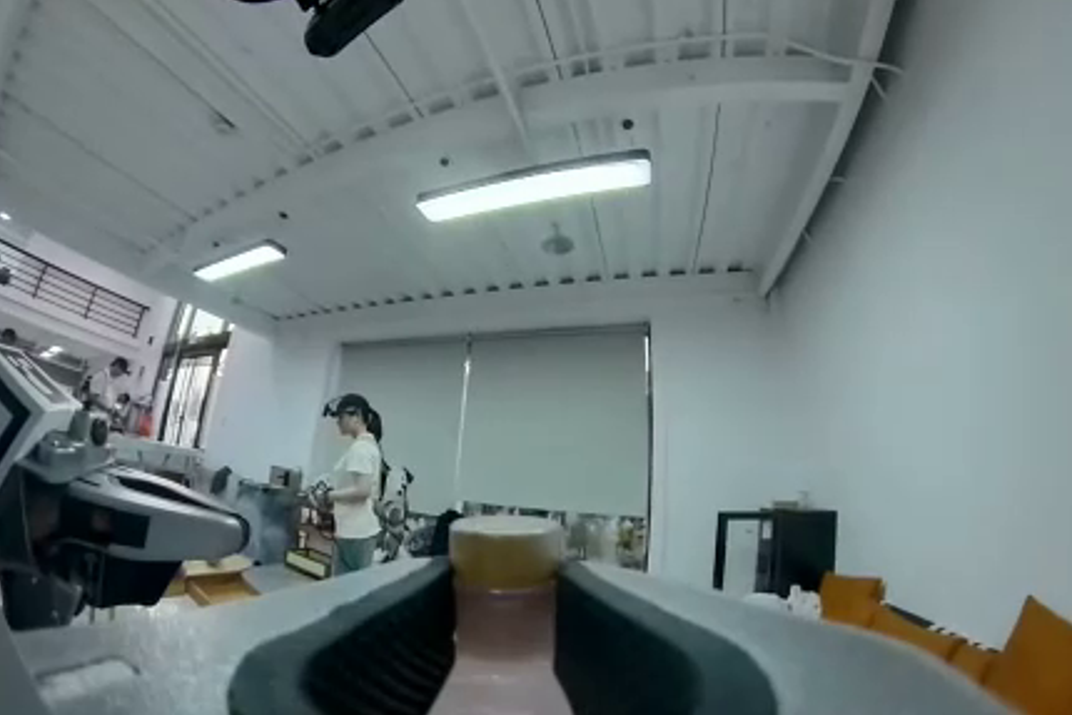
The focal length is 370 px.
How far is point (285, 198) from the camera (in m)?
2.269
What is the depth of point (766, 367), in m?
2.887
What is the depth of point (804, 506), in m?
2.150
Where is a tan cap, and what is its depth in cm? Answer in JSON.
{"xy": [497, 551], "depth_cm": 9.7}
